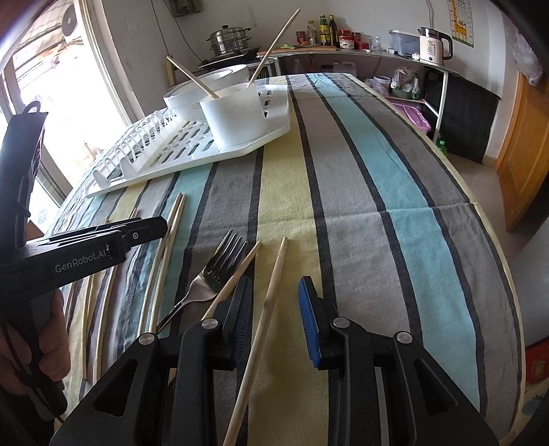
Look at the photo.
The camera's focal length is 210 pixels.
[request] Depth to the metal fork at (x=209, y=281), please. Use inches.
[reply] Maybe 5.5in.
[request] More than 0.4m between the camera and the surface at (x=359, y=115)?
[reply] No.
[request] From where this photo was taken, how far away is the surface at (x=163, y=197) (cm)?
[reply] Estimated at 21.2cm.
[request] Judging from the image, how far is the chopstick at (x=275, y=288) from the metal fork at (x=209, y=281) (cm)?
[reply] Roughly 4.6cm.
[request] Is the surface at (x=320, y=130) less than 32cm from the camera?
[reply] Yes.
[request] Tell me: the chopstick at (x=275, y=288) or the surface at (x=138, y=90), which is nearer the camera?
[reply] Should be the chopstick at (x=275, y=288).
